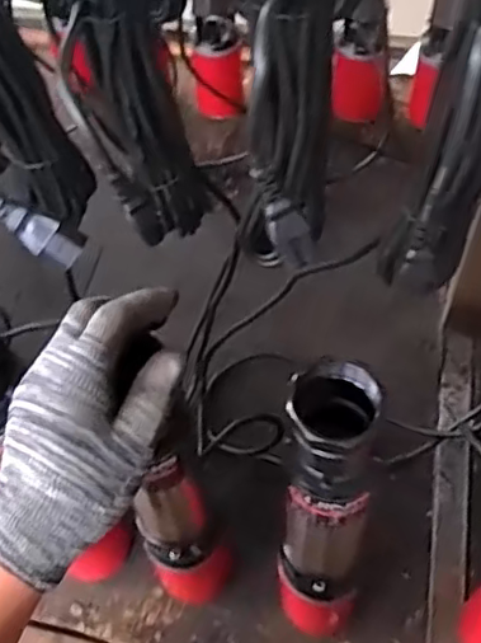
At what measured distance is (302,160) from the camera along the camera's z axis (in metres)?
0.51

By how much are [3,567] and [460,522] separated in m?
0.57

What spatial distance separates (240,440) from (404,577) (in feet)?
0.73

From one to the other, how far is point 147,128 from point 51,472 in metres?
0.27

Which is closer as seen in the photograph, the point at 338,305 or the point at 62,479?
the point at 62,479

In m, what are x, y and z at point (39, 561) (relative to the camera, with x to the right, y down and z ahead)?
(-0.104, 0.122, 0.389)

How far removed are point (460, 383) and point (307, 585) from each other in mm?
363

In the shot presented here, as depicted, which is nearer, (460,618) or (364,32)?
(460,618)

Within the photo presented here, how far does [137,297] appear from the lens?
426mm

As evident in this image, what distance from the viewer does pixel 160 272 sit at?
1078 millimetres

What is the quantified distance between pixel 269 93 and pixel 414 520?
544 millimetres

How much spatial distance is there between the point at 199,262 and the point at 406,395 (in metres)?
0.35

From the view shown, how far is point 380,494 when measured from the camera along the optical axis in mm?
850

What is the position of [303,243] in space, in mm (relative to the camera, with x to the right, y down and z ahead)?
(37, -47, 422)

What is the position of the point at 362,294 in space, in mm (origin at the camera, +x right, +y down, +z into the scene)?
(163, -41, 989)

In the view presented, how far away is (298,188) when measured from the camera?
53.0 centimetres

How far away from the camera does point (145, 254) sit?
107.3 cm

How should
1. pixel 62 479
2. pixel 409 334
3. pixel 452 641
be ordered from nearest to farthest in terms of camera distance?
pixel 62 479
pixel 452 641
pixel 409 334

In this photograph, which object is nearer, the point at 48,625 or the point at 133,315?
the point at 133,315

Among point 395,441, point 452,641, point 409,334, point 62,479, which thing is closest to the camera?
point 62,479

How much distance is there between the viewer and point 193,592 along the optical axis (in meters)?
0.80

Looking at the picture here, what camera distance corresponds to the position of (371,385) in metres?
0.42

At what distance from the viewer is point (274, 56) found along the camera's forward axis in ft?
1.39
